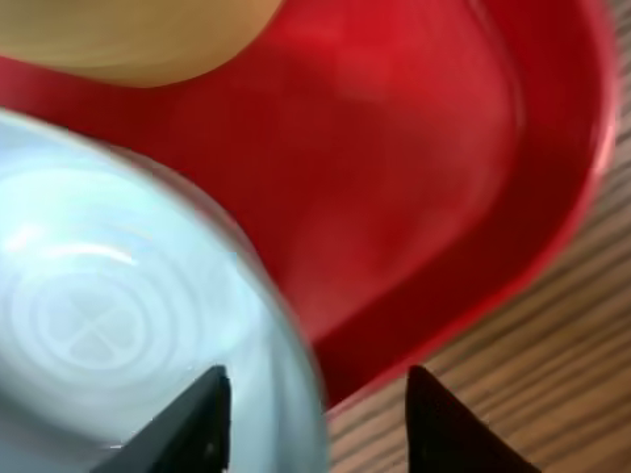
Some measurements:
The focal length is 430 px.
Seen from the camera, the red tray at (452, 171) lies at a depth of 111 millimetres.
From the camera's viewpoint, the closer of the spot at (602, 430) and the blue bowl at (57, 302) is the blue bowl at (57, 302).
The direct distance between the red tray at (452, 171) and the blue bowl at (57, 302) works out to 106 millimetres.
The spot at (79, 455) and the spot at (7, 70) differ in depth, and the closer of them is the spot at (7, 70).
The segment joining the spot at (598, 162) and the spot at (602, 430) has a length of 108 millimetres.
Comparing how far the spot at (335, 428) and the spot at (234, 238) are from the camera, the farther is the spot at (335, 428).
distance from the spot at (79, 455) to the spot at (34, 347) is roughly 34 millimetres
